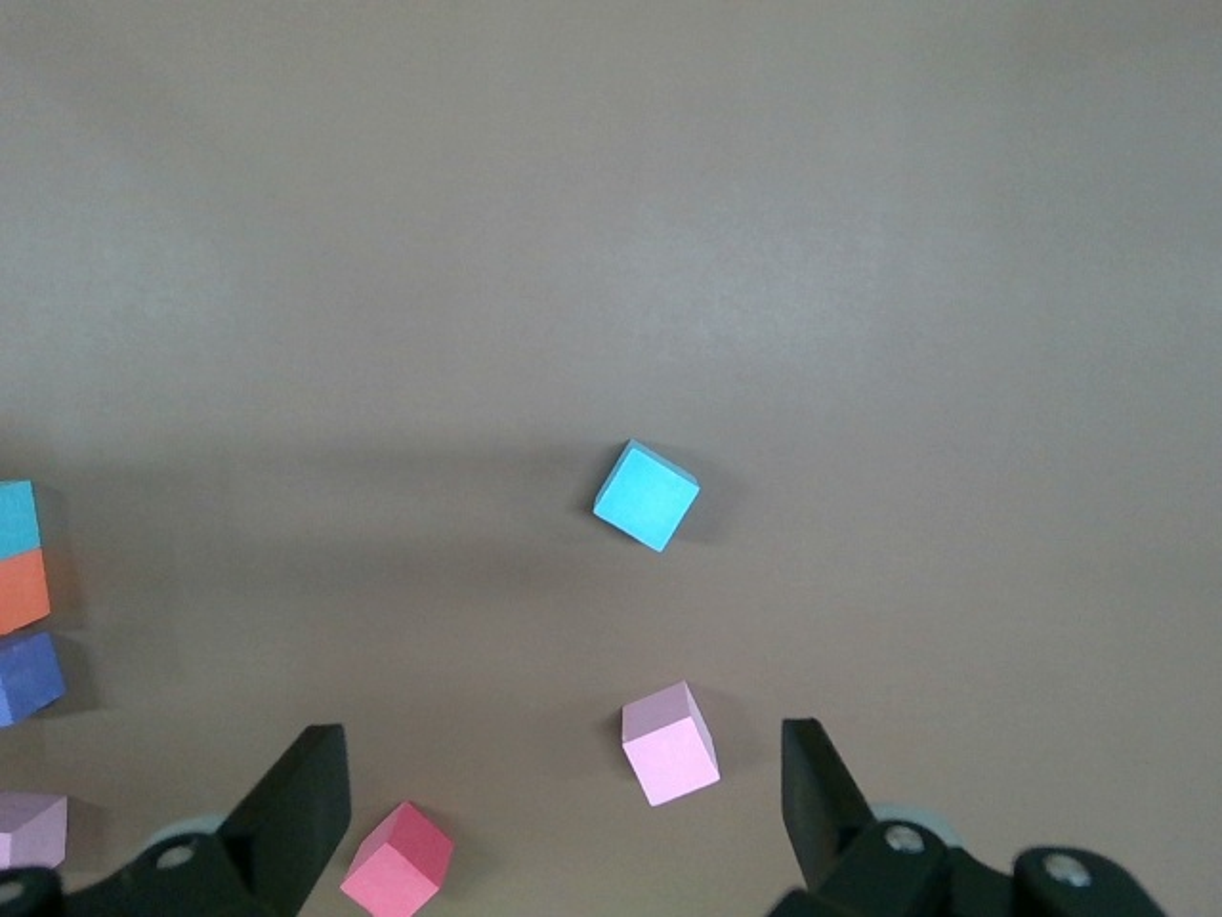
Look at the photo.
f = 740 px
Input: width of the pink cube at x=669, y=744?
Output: Around 0.065 meters.
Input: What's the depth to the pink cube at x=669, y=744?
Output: Around 0.579 meters.
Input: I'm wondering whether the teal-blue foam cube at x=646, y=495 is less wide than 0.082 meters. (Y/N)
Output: Y.
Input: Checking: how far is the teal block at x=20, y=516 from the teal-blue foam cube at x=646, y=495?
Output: Around 0.515 meters.
